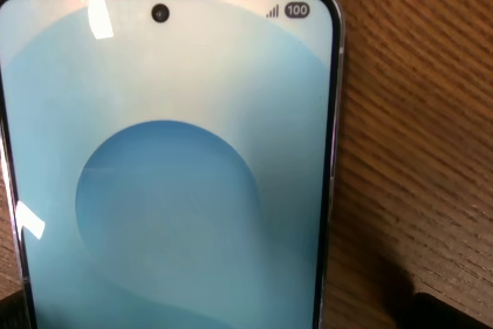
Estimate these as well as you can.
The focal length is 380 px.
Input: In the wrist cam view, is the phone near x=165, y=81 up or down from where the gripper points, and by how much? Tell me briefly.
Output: About 56 millimetres up.
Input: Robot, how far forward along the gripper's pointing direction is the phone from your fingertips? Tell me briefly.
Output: 8 millimetres more.
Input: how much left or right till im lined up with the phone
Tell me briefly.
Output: Around 12 millimetres to the left.
